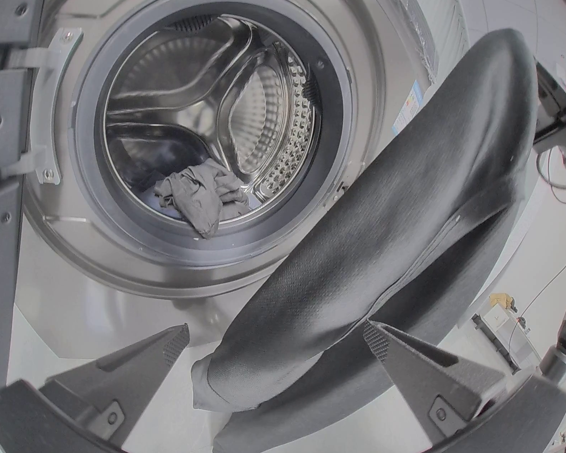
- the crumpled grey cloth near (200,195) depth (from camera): 10.4 in
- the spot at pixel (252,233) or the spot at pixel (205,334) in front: The spot at pixel (252,233)
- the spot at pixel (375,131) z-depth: 10.7 in
